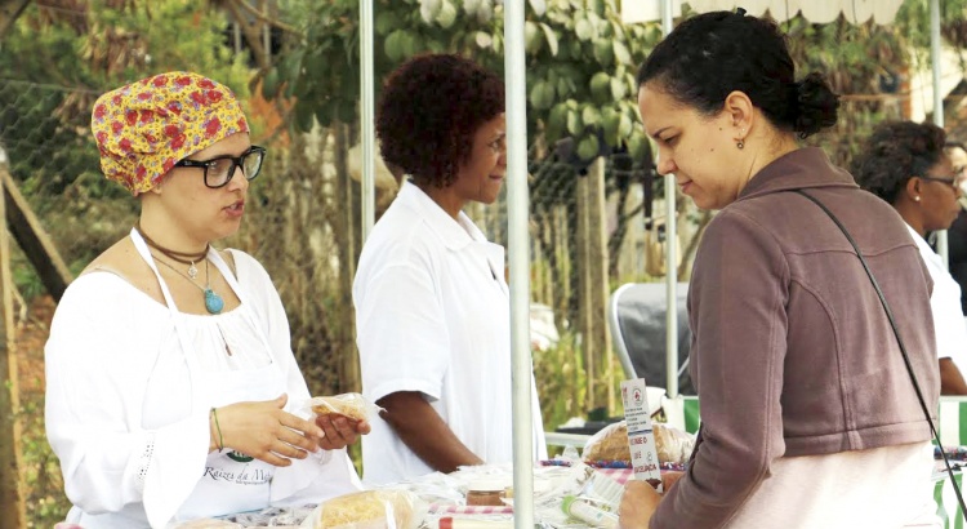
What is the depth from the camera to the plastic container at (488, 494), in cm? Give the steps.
Edge pixels: (465, 492), (505, 492)
Real span across the line of sight ≈ 6.9 cm
Span in pixels = 505 − 465 = 40 px
Focal length ≈ 2880 px
Distance from the camera = focal length × real span / span in pixels = 2880 × 6.9 / 40 = 496.8 cm
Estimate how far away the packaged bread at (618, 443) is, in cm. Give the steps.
Edge pixels: (587, 442), (694, 442)
Real span across the line of sight ≈ 21.3 cm
Span in pixels = 694 − 587 = 107 px
Distance from the camera = focal length × real span / span in pixels = 2880 × 21.3 / 107 = 573.3 cm
